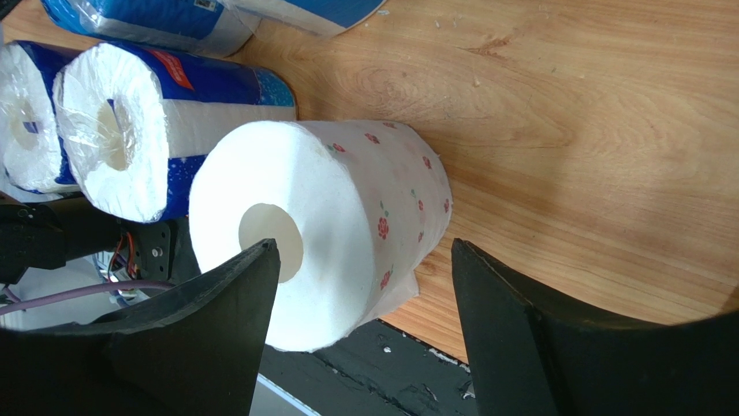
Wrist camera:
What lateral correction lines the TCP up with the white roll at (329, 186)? 1.3 cm left
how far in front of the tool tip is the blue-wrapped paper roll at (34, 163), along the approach 10.9 cm
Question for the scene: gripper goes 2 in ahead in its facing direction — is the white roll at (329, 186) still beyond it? No
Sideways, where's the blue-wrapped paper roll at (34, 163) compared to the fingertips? 23.6 cm left
